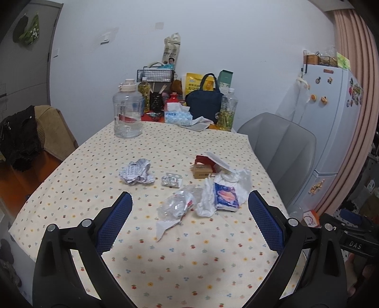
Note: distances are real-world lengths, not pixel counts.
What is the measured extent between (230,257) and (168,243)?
0.112m

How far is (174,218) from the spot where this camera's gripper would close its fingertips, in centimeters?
13.7

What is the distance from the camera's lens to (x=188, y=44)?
2.903ft

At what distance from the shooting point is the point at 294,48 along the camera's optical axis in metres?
0.811

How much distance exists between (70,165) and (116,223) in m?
0.393

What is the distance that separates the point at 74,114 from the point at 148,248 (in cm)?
154.4

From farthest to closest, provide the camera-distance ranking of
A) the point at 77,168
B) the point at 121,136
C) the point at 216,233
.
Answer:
the point at 121,136 → the point at 77,168 → the point at 216,233

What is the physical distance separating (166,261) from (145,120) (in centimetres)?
71.1

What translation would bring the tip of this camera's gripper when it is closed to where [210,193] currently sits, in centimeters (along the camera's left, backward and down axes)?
(-4.1, -15.1, 5.0)

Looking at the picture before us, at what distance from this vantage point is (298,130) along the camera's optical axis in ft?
1.943

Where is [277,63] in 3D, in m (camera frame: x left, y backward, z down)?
(-0.757, -0.915, -0.757)

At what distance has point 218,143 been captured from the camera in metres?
0.601

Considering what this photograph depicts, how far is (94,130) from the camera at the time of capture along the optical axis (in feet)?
3.944

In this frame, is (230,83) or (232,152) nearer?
(232,152)

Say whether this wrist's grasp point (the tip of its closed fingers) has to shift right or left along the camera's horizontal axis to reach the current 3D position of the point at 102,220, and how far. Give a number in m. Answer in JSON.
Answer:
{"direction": "left", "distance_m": 0.052}

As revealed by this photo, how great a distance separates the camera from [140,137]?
1.818 ft

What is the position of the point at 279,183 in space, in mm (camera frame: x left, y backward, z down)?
(-452, -617, 159)

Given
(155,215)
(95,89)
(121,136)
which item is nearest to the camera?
(155,215)

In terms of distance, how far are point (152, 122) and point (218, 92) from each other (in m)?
0.408

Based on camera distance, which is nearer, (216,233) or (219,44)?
(216,233)

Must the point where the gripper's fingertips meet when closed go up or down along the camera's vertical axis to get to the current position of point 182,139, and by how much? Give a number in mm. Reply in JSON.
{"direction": "up", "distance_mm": 86}

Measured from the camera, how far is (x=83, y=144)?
44.2 cm

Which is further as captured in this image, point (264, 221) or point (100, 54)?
point (100, 54)

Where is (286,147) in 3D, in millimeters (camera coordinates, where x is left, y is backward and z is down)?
(-500, -626, -22)

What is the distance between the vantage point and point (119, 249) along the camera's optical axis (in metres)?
0.181

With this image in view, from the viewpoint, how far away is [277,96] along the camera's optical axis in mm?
1055

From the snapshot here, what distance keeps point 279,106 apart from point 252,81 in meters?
0.354
